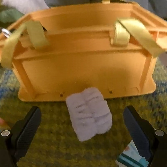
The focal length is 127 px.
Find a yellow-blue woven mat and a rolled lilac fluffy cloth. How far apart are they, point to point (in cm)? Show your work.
Yellow-blue woven mat: pixel (59, 157), depth ≈ 15.8 cm
Rolled lilac fluffy cloth: pixel (89, 114), depth ≈ 16.3 cm
Gap in the image plane ≈ 8.4 cm
Depth gap = 16.3 − 15.8 = 0.5 cm
Distance = √(gap in the image plane² + depth gap²) = √(8.4² + 0.5²) = 8.4 cm
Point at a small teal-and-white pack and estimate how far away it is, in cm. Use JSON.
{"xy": [132, 161], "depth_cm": 12.0}
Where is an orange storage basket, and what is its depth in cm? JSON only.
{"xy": [84, 63], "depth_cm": 19.0}
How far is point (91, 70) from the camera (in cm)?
20.1
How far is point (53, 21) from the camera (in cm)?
30.1
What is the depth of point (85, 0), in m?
0.302
